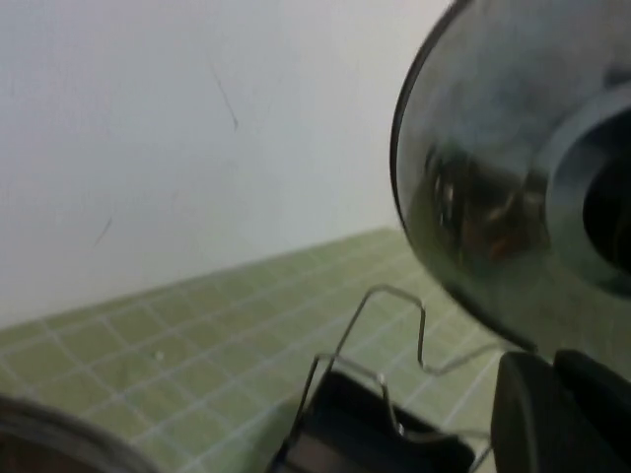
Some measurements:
<question>The point at [76, 290] — depth? Reply in plain English.</question>
<answer>Looks like 548mm.</answer>
<question>What's the distance to the point at [253, 439] from the camera position? Reply in plain English.</question>
<answer>It's 509mm away.</answer>
<question>From where this photo was taken, how far away is the point at [83, 55]? Reply in plain English.</question>
<answer>Approximately 406mm.</answer>
<question>Tell me the distance between the point at [106, 407] and the point at [83, 384]. Reply in plain English.</question>
<answer>It comes to 31mm.</answer>
<question>distance camera the point at [83, 384]
Reply in plain English.</question>
<answer>The depth is 496mm.</answer>
